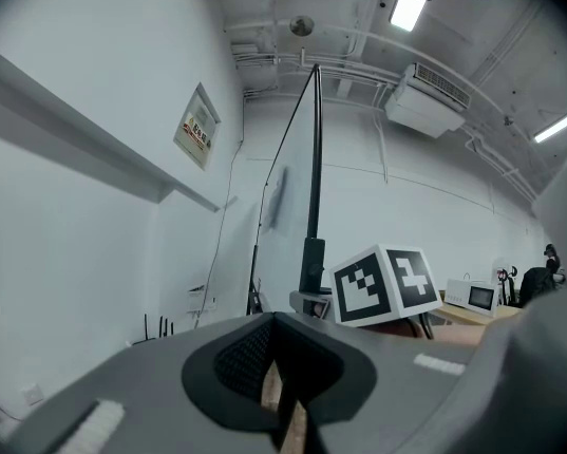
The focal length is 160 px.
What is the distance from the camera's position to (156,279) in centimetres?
83.9

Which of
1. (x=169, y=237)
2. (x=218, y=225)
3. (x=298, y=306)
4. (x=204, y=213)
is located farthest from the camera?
(x=218, y=225)

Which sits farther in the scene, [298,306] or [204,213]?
[204,213]

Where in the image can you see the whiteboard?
(294, 200)

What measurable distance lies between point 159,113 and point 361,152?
1973 millimetres

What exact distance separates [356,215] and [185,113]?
1768 millimetres

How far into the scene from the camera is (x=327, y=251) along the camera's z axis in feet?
5.223

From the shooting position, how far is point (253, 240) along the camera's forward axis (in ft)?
5.272

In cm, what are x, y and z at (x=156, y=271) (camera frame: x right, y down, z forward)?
(-82.9, 28.6, 84.6)

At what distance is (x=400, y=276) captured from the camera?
107 mm

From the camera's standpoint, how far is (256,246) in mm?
1566

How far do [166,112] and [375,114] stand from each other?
2386 millimetres

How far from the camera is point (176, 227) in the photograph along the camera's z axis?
3.307ft

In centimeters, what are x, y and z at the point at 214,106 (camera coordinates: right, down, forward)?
(-57.7, -105.5, 113.3)

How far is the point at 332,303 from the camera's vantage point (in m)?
0.155

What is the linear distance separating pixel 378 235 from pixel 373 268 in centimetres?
178.2

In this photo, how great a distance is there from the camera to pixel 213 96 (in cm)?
107.9

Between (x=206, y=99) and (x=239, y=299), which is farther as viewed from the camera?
(x=239, y=299)
